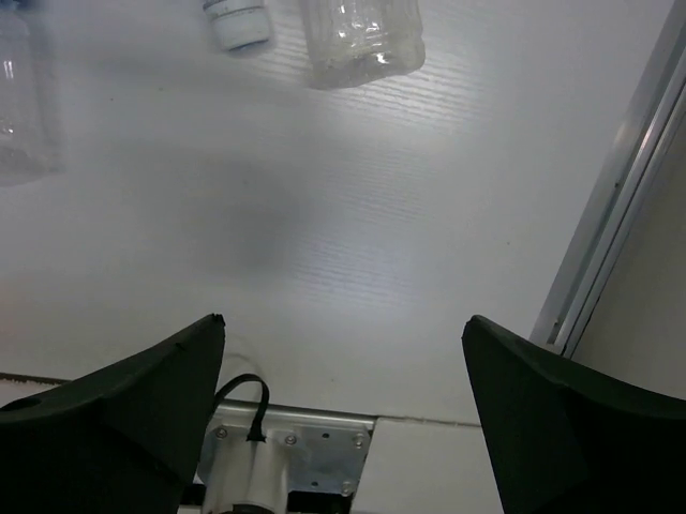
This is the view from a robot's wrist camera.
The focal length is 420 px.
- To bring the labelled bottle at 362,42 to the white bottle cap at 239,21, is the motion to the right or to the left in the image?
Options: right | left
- left
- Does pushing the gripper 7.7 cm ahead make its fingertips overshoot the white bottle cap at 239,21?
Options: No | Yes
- No
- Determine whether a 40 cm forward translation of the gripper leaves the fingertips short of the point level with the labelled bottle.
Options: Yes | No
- No
